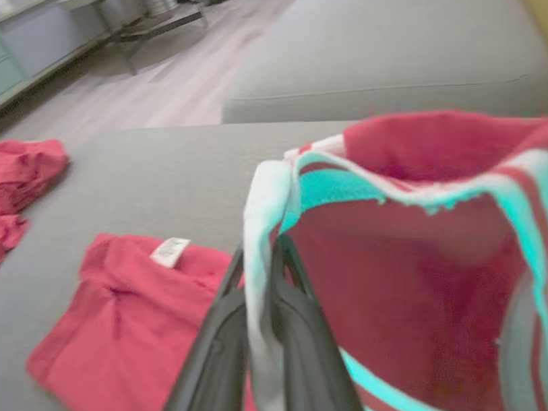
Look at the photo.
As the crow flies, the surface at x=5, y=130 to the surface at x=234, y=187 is 2.30m.
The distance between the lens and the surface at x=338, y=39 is 0.63m.
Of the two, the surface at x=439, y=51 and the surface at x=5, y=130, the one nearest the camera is the surface at x=439, y=51.
